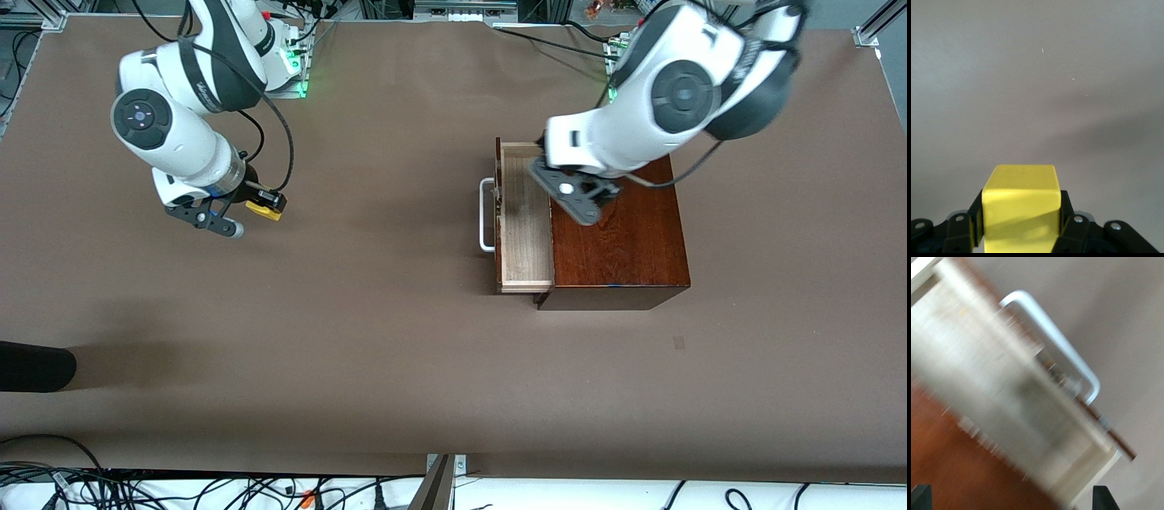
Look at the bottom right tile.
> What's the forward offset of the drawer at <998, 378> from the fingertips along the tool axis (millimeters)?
193 millimeters forward.
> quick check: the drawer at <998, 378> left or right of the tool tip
The answer is left.
